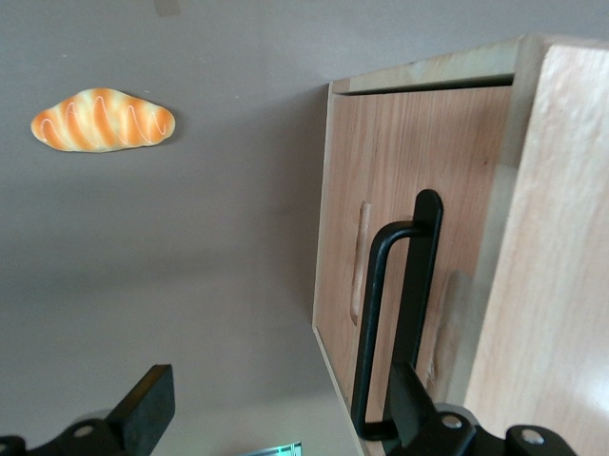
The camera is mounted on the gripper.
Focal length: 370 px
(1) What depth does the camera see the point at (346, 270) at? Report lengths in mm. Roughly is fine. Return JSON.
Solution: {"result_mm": 388}
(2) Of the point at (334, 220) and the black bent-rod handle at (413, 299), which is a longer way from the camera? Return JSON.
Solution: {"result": "point at (334, 220)"}
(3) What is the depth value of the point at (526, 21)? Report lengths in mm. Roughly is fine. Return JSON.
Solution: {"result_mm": 461}
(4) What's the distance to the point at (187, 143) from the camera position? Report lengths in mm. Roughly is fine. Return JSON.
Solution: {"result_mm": 426}
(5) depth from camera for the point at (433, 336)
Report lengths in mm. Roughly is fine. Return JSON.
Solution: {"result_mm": 225}
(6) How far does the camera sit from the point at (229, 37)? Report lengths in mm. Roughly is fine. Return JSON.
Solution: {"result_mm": 401}
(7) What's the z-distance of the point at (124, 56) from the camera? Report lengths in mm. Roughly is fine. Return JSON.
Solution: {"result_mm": 386}
